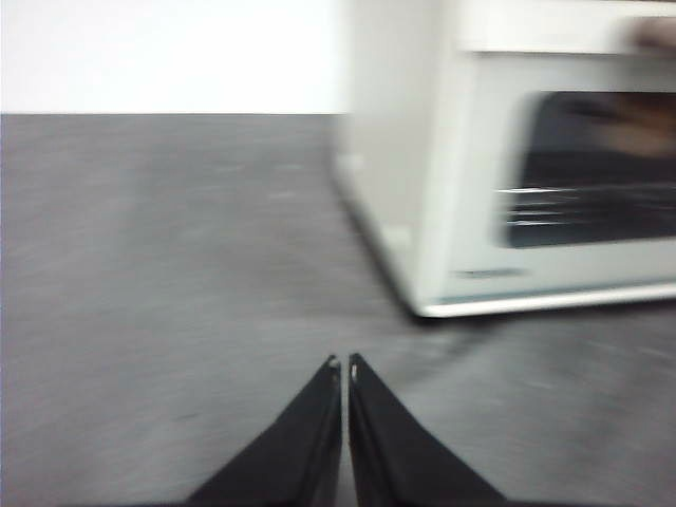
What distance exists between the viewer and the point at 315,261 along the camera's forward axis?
37.6cm

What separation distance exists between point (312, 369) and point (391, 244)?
97 millimetres

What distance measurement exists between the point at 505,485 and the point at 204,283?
227mm

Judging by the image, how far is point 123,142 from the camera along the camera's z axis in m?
0.557

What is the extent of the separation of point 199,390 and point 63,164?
35.7 centimetres

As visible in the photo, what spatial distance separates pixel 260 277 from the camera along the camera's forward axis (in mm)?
353

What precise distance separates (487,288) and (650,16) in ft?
0.508

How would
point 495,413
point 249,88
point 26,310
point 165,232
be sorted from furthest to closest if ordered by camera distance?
point 249,88
point 165,232
point 26,310
point 495,413

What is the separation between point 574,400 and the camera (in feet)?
0.888

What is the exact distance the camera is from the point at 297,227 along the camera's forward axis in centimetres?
41.8

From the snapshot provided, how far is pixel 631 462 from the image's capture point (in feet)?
0.781

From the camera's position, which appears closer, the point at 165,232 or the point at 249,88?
the point at 165,232

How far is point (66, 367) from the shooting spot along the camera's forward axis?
26.9 cm

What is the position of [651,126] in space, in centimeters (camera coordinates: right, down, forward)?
(15.5, -6.5, 24.5)

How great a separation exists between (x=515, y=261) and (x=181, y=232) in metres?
0.265

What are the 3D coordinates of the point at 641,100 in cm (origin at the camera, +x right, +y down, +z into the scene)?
(14.4, -7.5, 23.5)

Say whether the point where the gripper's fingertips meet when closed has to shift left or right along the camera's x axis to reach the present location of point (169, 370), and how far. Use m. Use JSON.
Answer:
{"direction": "left", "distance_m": 0.101}

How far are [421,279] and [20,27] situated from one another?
0.595 m

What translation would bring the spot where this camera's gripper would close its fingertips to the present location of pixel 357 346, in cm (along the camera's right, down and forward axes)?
(0.6, 2.8, 17.4)

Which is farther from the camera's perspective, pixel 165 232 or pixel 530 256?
pixel 165 232

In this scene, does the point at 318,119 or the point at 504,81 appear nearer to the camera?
the point at 504,81

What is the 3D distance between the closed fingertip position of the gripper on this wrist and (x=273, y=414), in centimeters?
14.4

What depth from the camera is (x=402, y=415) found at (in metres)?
0.089

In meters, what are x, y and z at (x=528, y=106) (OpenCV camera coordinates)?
(0.085, -0.069, 0.226)

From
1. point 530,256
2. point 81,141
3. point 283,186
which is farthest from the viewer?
point 81,141

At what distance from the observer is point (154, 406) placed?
0.822 feet

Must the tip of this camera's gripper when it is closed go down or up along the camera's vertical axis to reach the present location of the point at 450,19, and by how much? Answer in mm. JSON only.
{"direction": "up", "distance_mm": 129}
